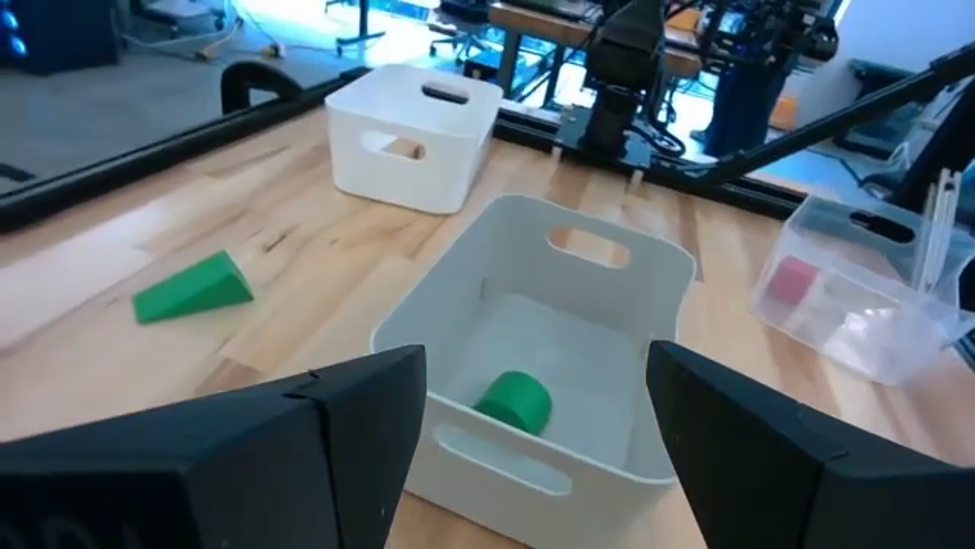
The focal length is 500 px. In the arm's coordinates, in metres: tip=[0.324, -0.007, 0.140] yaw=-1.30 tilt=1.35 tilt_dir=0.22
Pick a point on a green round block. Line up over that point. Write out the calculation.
Green round block: at (514, 400)
Where the gripper would land: below the image
Offset right in the image ≈ 0.029 m
Offset up in the image ≈ 0.111 m
Image right, in the arm's axes = (cos(yaw), sin(yaw)) = (cos(-1.30), sin(-1.30)) = (0.267, -0.964)
Image up, in the arm's axes = (-sin(yaw), cos(yaw)) = (0.964, 0.267)
Move = offset right · image right + offset up · image up = 0.029 · (0.267, -0.964) + 0.111 · (0.964, 0.267) = (0.115, 0.002) m
Target = tip + move = (0.324, -0.007) + (0.115, 0.002) = (0.439, -0.005) m
Length of the move = √(0.115² + 0.002²) = 0.115 m
Lined up before the move (within 0.02 m)? 0.115 ≥ 0.02, so no
